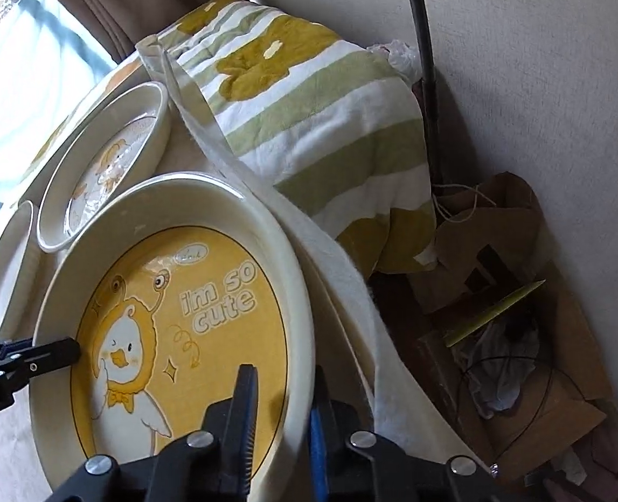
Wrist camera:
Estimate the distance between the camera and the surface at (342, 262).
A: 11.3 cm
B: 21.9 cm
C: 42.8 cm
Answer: A
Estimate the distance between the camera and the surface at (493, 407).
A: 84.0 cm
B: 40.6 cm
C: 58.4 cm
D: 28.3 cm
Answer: C
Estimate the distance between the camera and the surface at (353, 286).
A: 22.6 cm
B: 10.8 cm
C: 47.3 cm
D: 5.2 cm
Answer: B
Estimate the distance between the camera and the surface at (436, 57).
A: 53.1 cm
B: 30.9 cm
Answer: A
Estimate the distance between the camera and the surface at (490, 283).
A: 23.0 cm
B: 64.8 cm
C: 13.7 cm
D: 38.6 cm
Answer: B
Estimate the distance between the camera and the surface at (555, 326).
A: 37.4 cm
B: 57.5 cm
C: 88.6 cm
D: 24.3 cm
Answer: B
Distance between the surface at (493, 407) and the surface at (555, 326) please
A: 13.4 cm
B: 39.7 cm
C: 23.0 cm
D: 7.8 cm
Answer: C
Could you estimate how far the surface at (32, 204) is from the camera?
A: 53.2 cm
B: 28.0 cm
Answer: B
